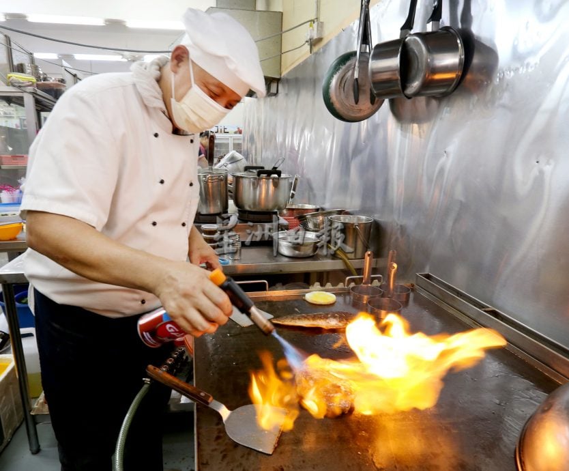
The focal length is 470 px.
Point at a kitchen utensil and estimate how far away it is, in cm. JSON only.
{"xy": [232, 418], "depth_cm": 85.8}
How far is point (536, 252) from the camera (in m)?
1.137
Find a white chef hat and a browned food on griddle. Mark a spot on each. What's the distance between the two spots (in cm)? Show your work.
White chef hat: at (224, 50), depth ≈ 101.0 cm
Browned food on griddle: at (317, 320), depth ≈ 120.1 cm
Difference across the image ≈ 64.3 cm
Depth difference = 120.1 - 101.0 = 19.1 cm
Total distance = √(difference across the image² + depth difference²) = √(64.3² + 19.1²) = 67.1 cm
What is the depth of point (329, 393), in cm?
90.2
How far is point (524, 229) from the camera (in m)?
1.164
